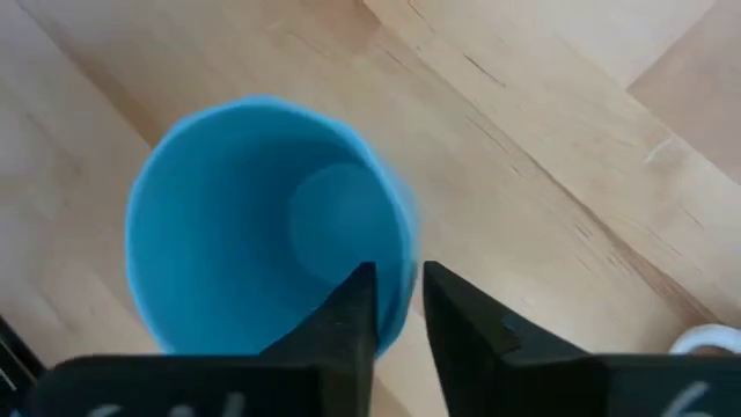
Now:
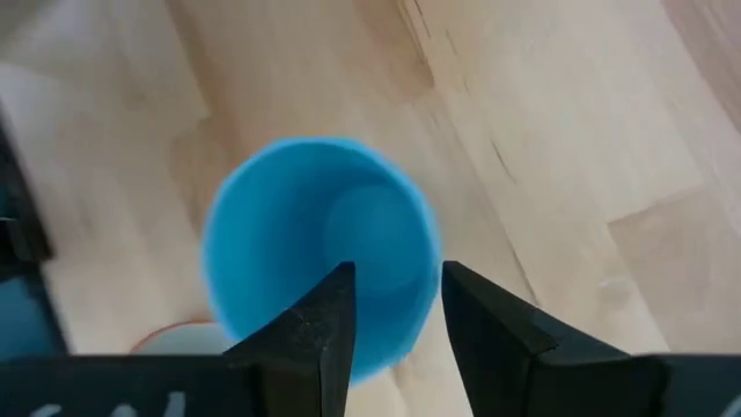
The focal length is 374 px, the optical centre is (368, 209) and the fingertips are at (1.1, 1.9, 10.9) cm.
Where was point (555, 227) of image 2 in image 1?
[569, 117]
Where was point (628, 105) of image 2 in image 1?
out of view
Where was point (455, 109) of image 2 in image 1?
[411, 37]
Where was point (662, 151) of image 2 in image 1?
out of view
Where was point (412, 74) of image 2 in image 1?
[355, 22]
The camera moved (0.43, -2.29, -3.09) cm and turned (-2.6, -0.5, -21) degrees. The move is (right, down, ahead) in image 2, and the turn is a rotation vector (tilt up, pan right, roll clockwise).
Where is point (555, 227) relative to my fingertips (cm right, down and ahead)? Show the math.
Match in image 1: (569, 117)
Lens distortion: small
Corrected for the turn = (569, 117) rotated by (2.6, 0.5, 21) degrees = (598, 179)
Shift in y = 179 - 227 = -48 px
Pixels from centre = 179 - 209 = -30 px
Depth = (focal length * move down - pixels from centre * move ahead) / shift = (374 * (-2.29) - (-30) * (-3.09)) / (-48) = (-856.46 - 92.7) / (-48) = -949.16 / (-48) = 19.8 cm
Right of the camera = (x - centre x) * depth / focal length = (555 - 368) * 19.8 / 374 = 9.9 cm
Down from the camera = (y - centre y) * depth / focal length = (227 - 209) * 19.8 / 374 = 1.0 cm
From the fingertips = (right, down, depth) - fingertips = (9.9, 1.0, 19.8) - (1.1, 1.9, 10.9) = (8.8, -0.9, 8.9) cm
Is that point where the fingertips would close? no
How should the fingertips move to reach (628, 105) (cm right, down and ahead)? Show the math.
Match in image 1: out of view, so can't triangulate
Estimated depth: about 18.9 cm
Right of the camera: about 13.3 cm
Down from the camera: about -5.3 cm
From the fingertips = (right, down, depth) - fingertips = (13.3, -5.3, 18.9) - (1.1, 1.9, 10.9) = (12.2, -7.2, 8.0) cm
Is that point where the fingertips would close? no
